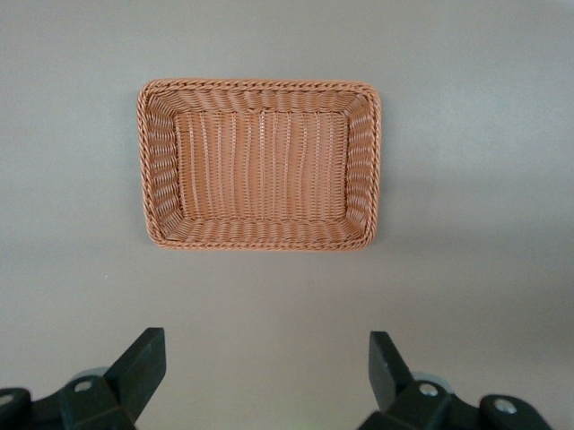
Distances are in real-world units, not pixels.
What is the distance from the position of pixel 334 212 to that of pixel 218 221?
19.1 cm

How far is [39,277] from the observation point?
0.59m

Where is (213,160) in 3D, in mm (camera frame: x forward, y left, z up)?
(558, 123, 93)

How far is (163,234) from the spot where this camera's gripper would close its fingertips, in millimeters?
406

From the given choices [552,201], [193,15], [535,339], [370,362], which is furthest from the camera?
[535,339]

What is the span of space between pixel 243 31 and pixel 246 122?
0.13m

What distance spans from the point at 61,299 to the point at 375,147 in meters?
0.58

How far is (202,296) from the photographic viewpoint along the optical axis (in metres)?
0.60

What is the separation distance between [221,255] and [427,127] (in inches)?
15.67

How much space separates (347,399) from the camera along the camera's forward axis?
0.65m

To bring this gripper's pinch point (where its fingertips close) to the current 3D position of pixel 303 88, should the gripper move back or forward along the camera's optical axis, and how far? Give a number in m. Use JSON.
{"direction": "forward", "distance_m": 0.320}

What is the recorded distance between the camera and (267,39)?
52.8 centimetres

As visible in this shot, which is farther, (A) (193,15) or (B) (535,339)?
(B) (535,339)

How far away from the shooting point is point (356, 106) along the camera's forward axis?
514 mm

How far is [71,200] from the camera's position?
56.9 centimetres

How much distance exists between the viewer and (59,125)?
0.55 metres

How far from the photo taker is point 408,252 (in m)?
0.60

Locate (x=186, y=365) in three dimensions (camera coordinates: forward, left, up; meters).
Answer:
(0.629, 0.187, -0.266)

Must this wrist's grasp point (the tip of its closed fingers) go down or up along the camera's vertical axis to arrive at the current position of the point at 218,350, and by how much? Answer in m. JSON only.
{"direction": "down", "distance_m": 0.176}

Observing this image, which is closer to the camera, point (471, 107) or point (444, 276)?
point (471, 107)

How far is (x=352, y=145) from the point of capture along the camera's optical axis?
1.794ft

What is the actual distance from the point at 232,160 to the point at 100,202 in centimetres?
23.2

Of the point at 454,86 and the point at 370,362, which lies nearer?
the point at 370,362

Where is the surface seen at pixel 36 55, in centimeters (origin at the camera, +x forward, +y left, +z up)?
(52.6, 38.7, 24.9)

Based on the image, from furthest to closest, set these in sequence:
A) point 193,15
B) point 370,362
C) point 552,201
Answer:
point 552,201, point 193,15, point 370,362

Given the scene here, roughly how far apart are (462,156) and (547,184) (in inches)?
6.20

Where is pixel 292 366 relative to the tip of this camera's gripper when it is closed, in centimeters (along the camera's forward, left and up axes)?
(46.9, -1.6, -20.8)
